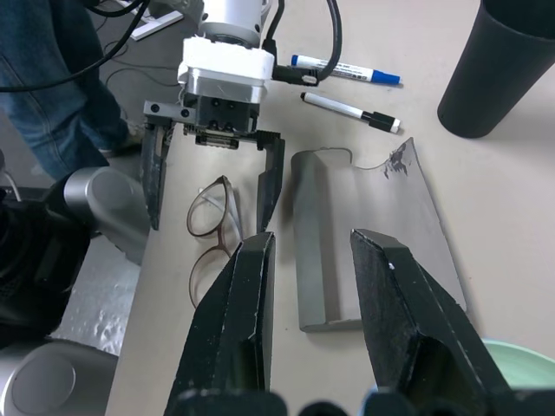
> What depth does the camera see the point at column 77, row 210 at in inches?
~16.0 inches
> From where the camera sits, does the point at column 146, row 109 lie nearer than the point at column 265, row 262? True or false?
false
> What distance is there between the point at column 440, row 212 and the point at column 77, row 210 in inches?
~15.4 inches
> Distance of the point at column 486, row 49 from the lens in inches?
~10.4 inches
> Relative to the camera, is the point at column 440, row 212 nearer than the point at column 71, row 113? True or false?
true
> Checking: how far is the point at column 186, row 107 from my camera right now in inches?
~9.1 inches
